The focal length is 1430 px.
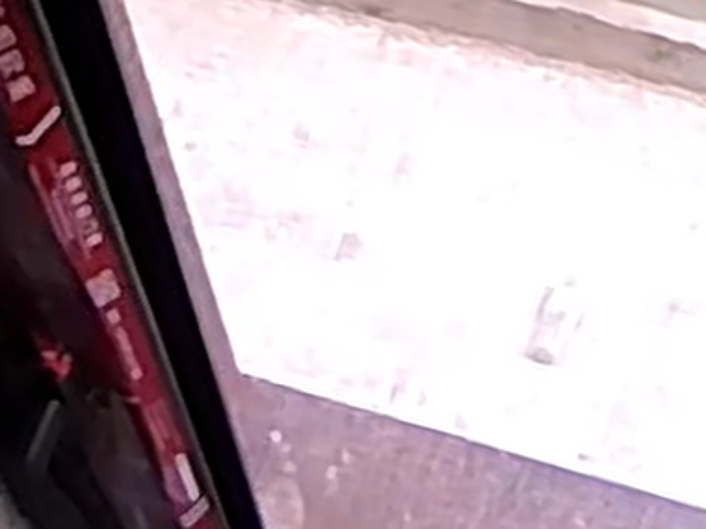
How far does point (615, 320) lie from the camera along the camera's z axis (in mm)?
2882

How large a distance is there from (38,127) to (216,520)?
469 millimetres

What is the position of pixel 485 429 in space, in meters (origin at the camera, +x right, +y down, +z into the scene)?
(0.262, 0.327, 2.797)

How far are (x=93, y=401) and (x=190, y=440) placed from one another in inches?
3.95

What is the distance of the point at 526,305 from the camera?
2932mm

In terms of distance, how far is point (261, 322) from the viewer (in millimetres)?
2922

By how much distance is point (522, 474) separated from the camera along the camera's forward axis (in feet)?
4.461

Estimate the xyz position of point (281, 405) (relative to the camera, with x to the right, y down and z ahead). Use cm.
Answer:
(-6.9, 13.8, 139.7)

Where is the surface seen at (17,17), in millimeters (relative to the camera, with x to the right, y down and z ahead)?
(-133, -98, 598)

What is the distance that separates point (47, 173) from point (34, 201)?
2.0 cm

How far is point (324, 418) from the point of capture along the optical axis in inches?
54.69

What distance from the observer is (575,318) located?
2.901m

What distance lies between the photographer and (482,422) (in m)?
2.802

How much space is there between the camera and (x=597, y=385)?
9.228 feet

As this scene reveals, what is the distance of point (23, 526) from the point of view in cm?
102.2
